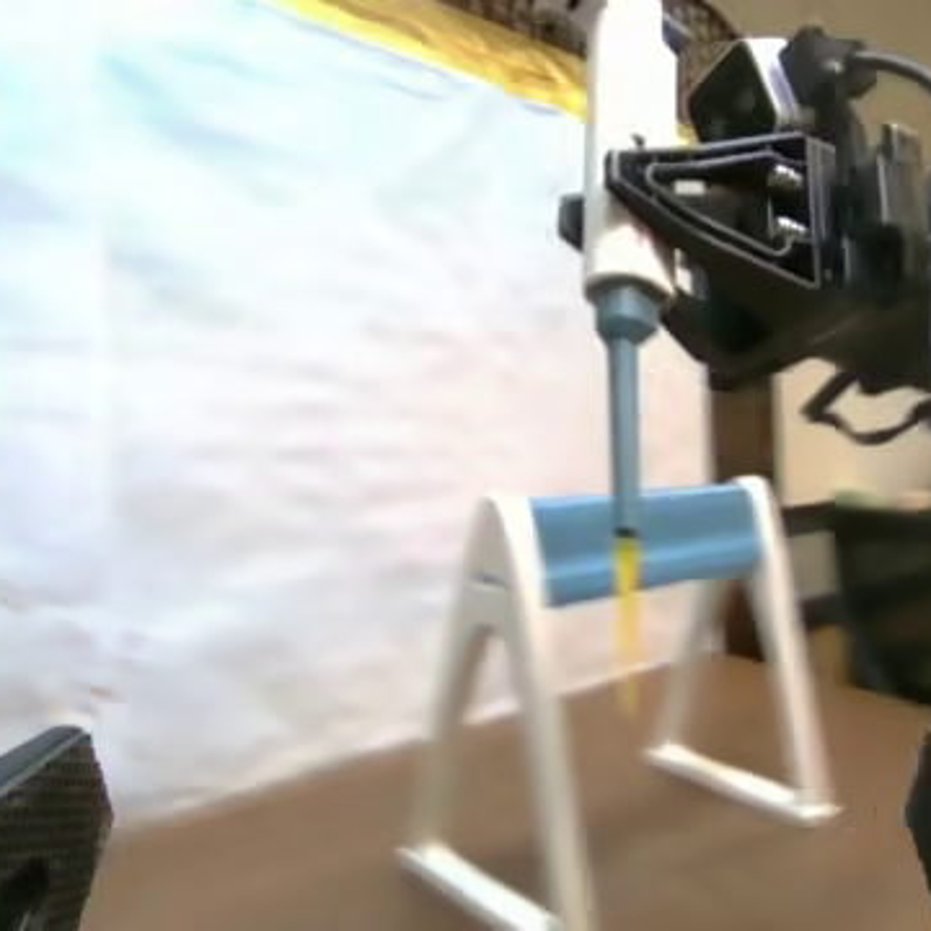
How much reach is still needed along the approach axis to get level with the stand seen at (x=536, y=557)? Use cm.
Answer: 36.6 cm
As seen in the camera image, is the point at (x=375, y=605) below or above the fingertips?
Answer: above
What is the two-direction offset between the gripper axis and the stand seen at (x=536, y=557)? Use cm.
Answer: 0.6 cm right / 20.4 cm down
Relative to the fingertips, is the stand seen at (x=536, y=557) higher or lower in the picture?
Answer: higher
